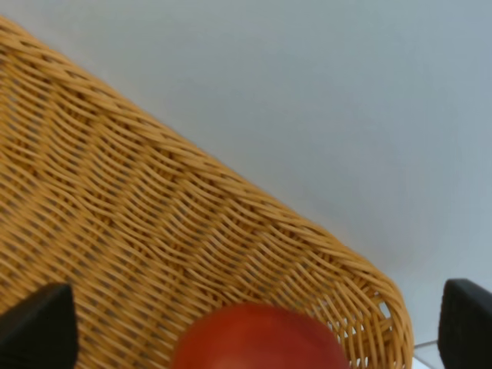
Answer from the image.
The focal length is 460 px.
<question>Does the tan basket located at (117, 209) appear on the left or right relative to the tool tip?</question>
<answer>left</answer>
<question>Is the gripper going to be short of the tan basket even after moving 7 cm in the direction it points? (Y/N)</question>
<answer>Y</answer>
